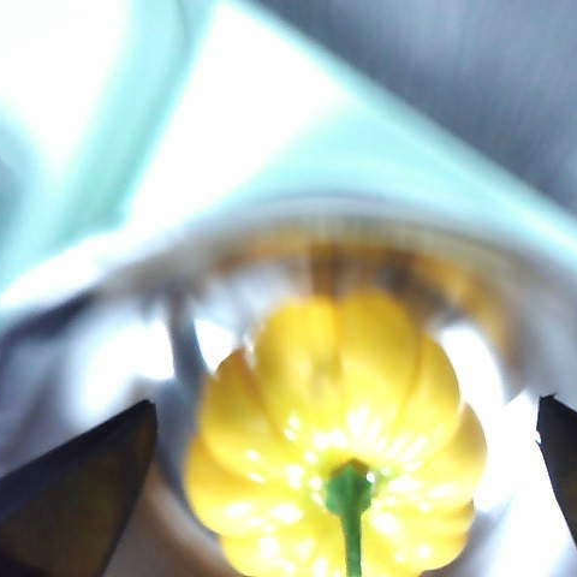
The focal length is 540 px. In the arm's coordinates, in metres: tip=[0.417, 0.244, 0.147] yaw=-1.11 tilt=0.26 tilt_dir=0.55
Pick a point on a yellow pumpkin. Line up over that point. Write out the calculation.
Yellow pumpkin: pixel (340, 448)
Where the gripper would land: (352, 405)
Error right in the picture ~ -0.002 m
Error up in the picture ~ -0.010 m
Picture right, in the arm's axes = (cos(yaw), sin(yaw)) = (cos(-1.11), sin(-1.11)) = (0.445, -0.896)
Picture up, in the arm's axes = (-sin(yaw), cos(yaw)) = (0.896, 0.445)
Move = error right * picture right + error up * picture up = -0.002 * (0.445, -0.896) + (-0.010) * (0.896, 0.445) = (-0.010, -0.003) m
New position = tip + move = (0.417, 0.244) + (-0.010, -0.003) = (0.407, 0.241) m
Distance to move = sqrt((-0.010)**2 + (-0.003)**2) = 0.010 m
Already lined up (within 0.02 m)? 0.010 < 0.02, so yes
